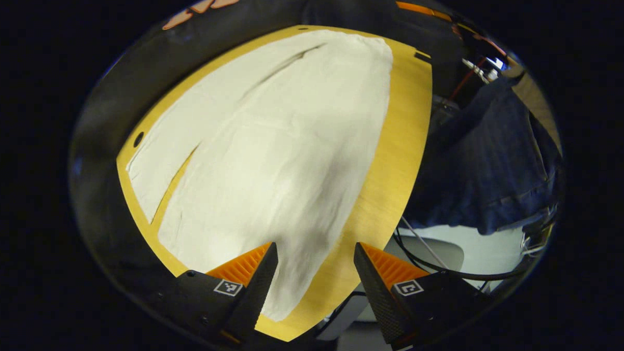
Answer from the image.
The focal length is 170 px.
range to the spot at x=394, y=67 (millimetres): 251
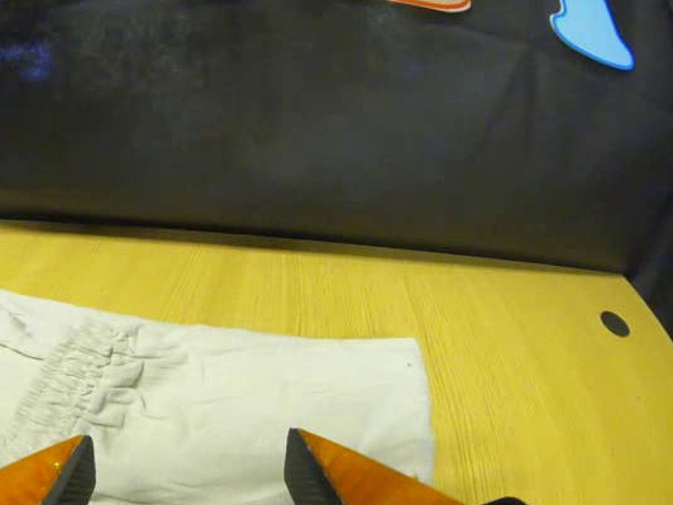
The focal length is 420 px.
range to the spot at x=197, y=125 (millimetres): 392
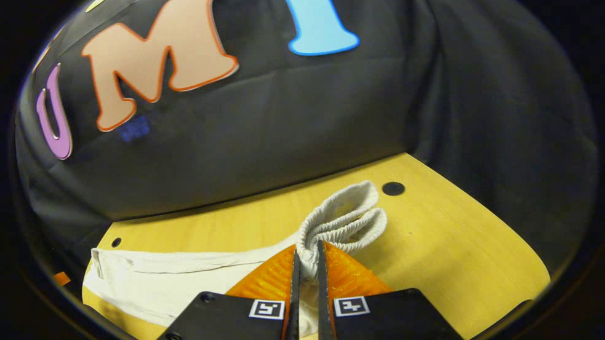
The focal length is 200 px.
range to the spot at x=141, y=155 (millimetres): 360
